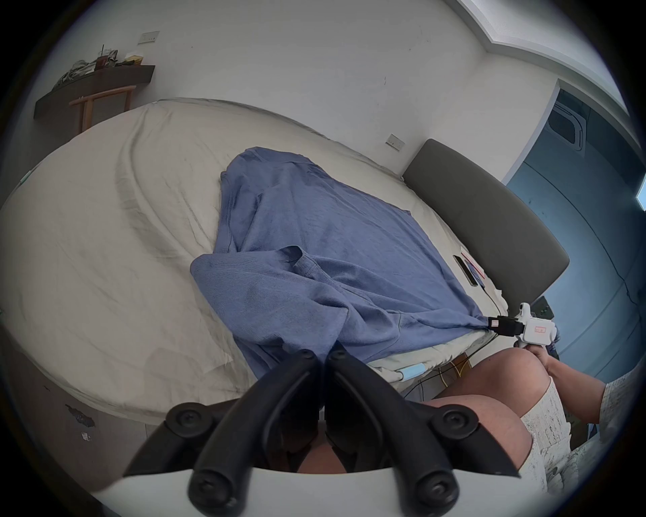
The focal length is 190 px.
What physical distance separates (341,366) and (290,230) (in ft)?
0.727

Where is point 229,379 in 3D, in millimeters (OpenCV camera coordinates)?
(-76, 98, 124)

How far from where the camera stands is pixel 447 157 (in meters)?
1.148

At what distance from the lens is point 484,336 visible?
370 millimetres

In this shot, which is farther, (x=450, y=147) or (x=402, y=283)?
(x=450, y=147)

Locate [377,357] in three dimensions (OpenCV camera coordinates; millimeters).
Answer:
(63, 114, 196)

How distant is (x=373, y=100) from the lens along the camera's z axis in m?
1.080

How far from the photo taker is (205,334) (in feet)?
0.456

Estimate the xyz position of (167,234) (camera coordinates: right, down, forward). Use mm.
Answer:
(-185, -29, 179)

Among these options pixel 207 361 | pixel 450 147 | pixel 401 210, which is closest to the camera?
pixel 207 361

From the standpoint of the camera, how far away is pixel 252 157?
37.5 cm

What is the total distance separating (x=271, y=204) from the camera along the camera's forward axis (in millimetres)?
286

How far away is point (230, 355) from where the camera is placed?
0.455 ft

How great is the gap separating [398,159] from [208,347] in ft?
6.131

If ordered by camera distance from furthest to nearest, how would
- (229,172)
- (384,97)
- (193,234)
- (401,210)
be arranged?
(384,97), (401,210), (229,172), (193,234)

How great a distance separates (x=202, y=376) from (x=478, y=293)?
2.840 feet

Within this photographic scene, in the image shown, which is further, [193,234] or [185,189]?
[185,189]

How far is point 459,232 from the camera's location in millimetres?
1066

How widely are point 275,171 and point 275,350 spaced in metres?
0.368

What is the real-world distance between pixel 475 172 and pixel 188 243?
1.529 meters

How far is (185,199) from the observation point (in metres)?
0.228

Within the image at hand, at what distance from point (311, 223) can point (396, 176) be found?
1.456 meters

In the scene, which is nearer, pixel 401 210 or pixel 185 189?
pixel 185 189
